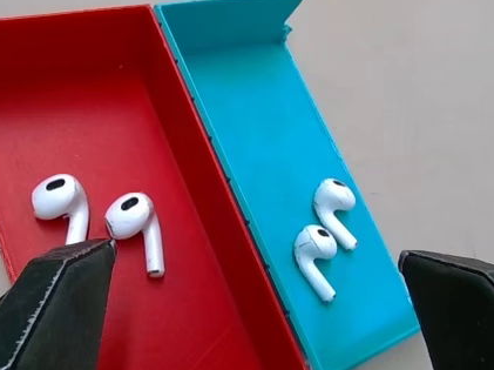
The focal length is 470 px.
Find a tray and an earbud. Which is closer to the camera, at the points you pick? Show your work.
Tray: at (78, 94), depth ≈ 17.8 cm
Earbud: at (60, 195), depth ≈ 15.0 cm
Compare the depths: 15.0 < 17.8
Answer: earbud
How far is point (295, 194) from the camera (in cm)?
19.5
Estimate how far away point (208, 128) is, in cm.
15.8
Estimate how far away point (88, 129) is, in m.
0.175
